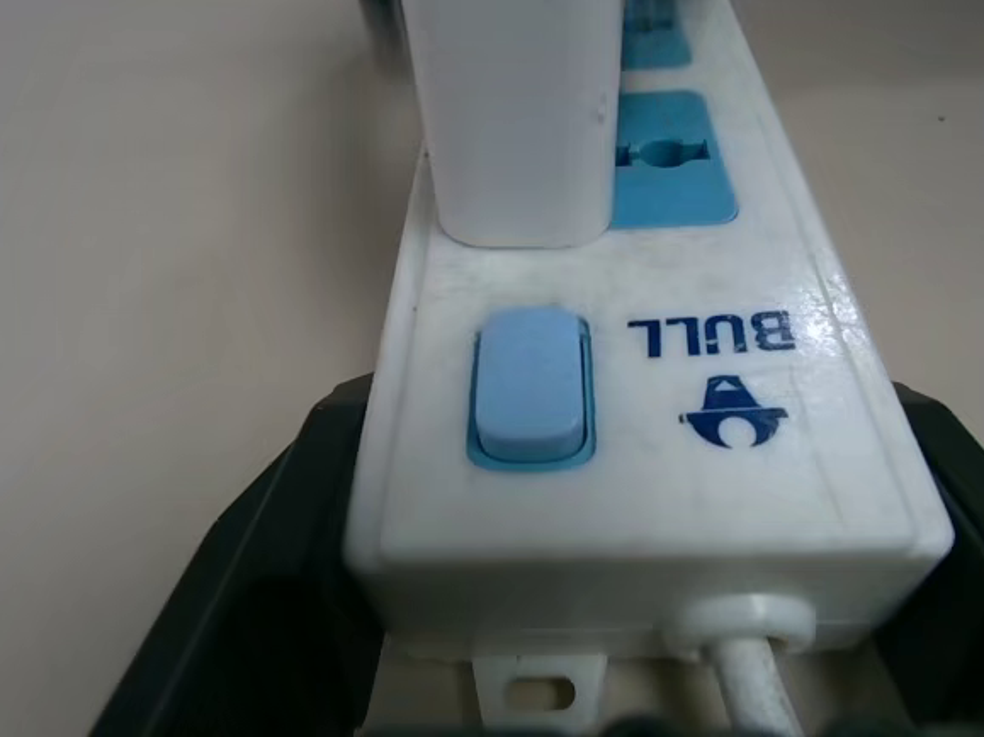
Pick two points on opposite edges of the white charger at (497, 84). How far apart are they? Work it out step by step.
Actual span ≈ 2.2 cm
Endpoints: (417, 84), (619, 84)
Span in the image = 619 − 417 = 202 px
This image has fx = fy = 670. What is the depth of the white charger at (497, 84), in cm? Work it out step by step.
Depth = focal length × actual span / span in the image = 670 × 2.2 / 202 = 7.3 cm
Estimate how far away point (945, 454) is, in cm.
7.0
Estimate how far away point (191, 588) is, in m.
0.060
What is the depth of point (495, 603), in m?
0.067
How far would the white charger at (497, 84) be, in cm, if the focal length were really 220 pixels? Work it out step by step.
Depth = focal length × actual span / span in the image = 220 × 2.2 / 202 = 2.4 cm
